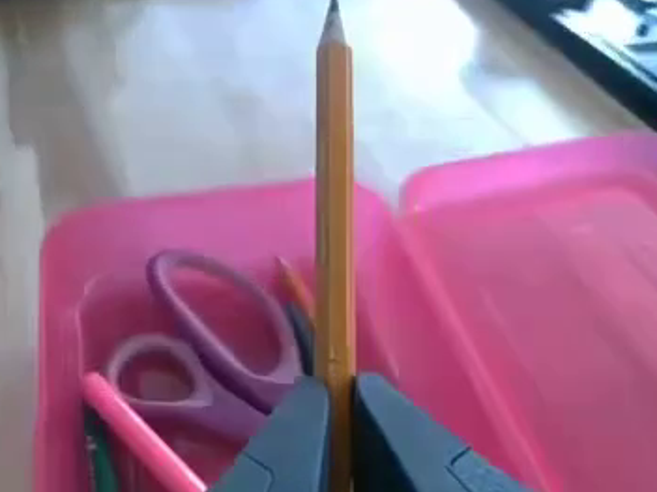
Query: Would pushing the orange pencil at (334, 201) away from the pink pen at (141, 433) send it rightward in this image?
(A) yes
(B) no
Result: A
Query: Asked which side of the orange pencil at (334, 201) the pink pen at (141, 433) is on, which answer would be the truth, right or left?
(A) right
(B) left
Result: B
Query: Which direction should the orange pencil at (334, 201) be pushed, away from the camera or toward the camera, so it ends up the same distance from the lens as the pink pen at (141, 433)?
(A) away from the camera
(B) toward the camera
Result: A
